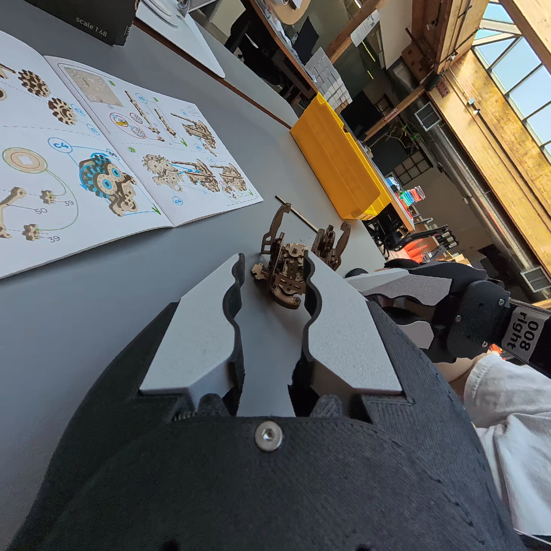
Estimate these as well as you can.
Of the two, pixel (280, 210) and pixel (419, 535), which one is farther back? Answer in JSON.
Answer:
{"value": "pixel (280, 210)"}
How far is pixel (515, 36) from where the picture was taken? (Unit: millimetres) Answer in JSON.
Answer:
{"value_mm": 4672}
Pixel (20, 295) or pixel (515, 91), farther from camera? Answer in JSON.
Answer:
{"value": "pixel (515, 91)"}
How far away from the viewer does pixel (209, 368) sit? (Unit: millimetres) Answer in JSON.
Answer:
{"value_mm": 68}
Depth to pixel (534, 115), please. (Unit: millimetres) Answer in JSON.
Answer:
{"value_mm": 4825}
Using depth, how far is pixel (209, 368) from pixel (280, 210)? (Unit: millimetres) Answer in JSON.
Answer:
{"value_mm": 140}
